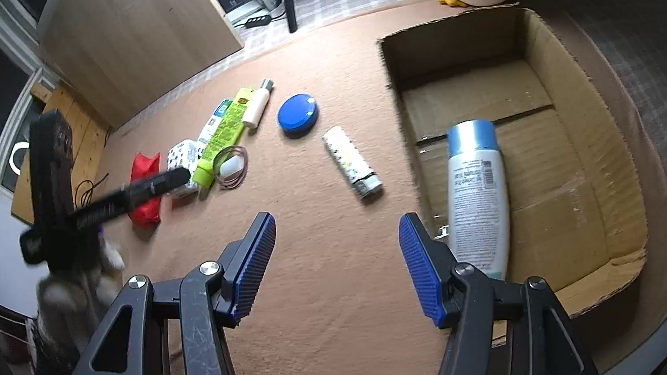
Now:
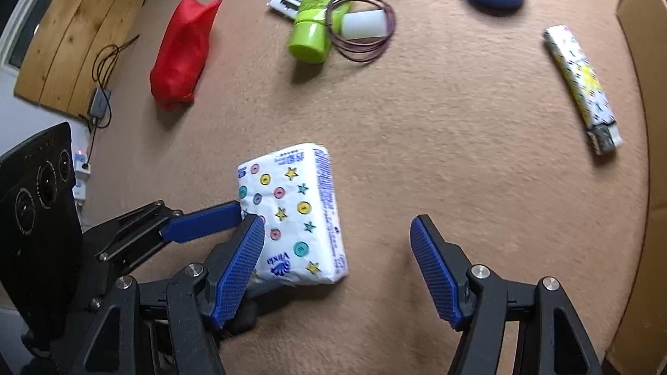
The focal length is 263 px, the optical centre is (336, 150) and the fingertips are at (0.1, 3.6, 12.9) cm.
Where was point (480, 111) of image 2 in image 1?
[289, 199]
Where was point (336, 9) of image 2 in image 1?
[217, 161]
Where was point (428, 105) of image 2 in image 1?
[265, 203]
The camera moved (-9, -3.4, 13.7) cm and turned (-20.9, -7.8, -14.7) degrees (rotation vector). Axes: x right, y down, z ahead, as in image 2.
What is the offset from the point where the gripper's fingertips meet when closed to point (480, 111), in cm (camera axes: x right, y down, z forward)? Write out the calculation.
Same point in image 1: (289, 199)
Lens distortion: too large to triangulate
Depth ≈ 12.7 cm
Right of the camera ≈ 7.9 cm
Down from the camera ≈ -2.1 cm
Offset = (right, down, depth) - fingertips = (7.9, -2.1, 12.7) - (0.1, 3.6, 12.9) = (7.8, -5.7, -0.2) cm
Between the fingers? no
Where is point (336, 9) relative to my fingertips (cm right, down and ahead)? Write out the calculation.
Same point in image 1: (217, 161)
Lens distortion: too large to triangulate
Depth ≈ 16.5 cm
Right of the camera ≈ 0.0 cm
Down from the camera ≈ -9.9 cm
Offset = (right, down, depth) - fingertips = (0.0, -9.9, 16.5) - (0.1, 3.6, 12.9) = (-0.1, -13.5, 3.6) cm
Between the fingers? no
